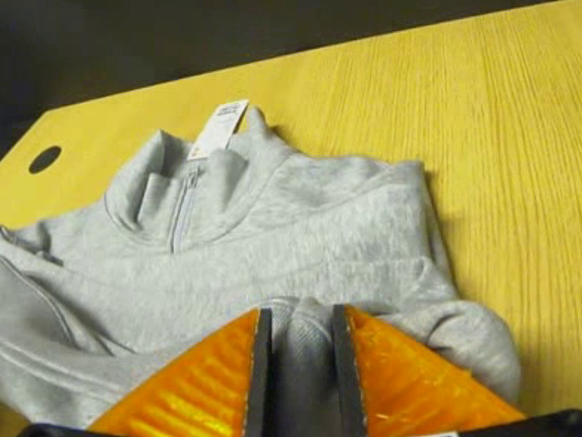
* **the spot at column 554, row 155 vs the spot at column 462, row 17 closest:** The spot at column 554, row 155
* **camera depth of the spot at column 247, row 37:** 19.5 inches
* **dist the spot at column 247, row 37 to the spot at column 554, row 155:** 14.2 inches
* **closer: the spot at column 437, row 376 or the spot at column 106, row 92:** The spot at column 437, row 376
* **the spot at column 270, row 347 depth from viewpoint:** 5.3 inches
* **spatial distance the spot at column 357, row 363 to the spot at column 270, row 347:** 1.1 inches
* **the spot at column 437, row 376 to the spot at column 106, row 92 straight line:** 24.6 inches
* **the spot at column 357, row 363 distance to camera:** 4.8 inches
